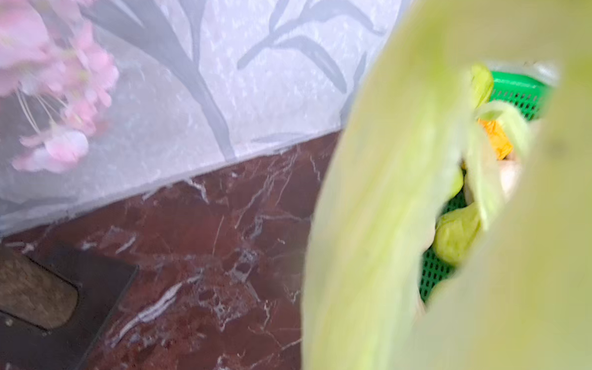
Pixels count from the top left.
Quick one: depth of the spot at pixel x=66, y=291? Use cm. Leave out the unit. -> 43.2
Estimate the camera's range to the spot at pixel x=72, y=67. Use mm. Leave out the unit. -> 237
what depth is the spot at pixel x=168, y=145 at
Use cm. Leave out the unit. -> 54.6
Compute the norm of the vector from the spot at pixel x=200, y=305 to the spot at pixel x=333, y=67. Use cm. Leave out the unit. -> 36.7
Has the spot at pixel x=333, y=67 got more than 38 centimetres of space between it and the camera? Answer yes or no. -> Yes
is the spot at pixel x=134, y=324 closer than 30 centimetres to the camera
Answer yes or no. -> No
